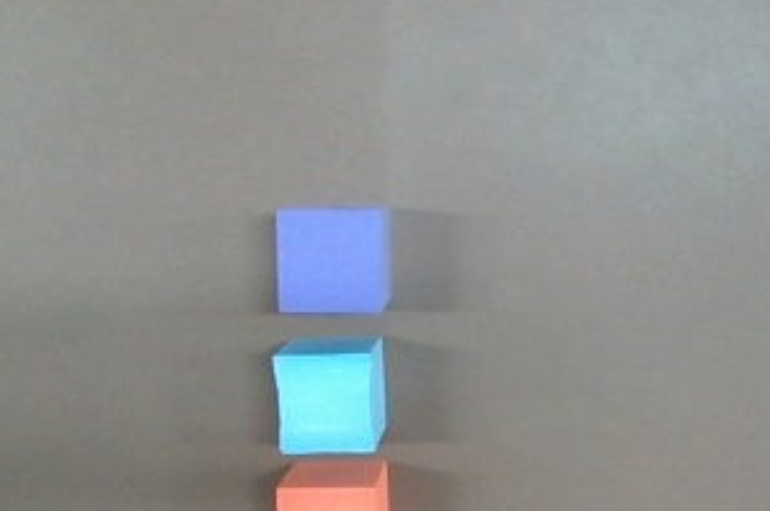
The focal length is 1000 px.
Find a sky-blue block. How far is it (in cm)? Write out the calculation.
Position in the image: (332, 380)
Endpoints: (280, 398), (384, 394)
Apparent size = sqrt((384 - 280)^2 + (398 - 394)^2) = 104 px
Real size: about 6.1 cm
Distance from the camera = focal length * real size / apparent size = 1000 * 6.1 / 104 = 58.7 cm
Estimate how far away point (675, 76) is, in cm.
59.9
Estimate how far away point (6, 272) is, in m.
0.648
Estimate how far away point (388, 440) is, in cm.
66.0
